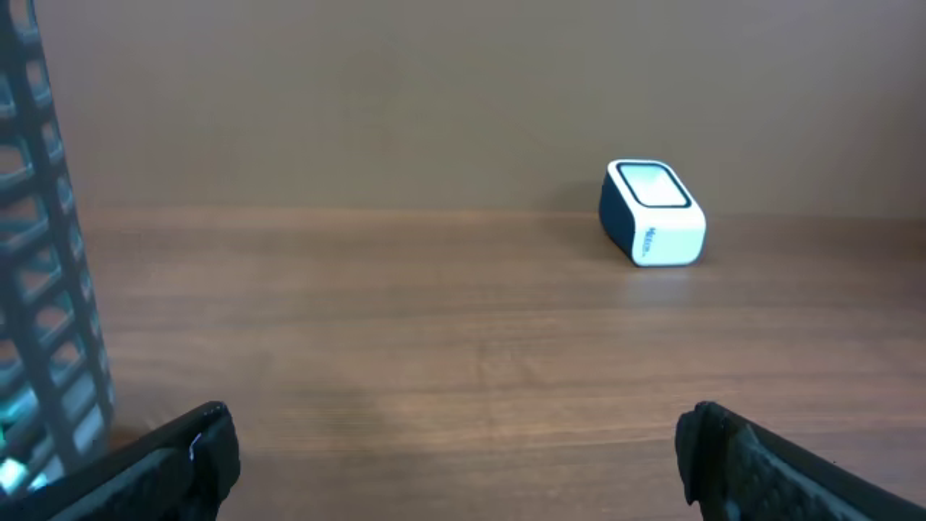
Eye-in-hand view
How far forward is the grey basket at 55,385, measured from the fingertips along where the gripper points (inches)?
3.5 inches
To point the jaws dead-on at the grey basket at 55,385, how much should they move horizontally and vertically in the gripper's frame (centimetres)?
18.0 centimetres to the left / 6.7 centimetres down
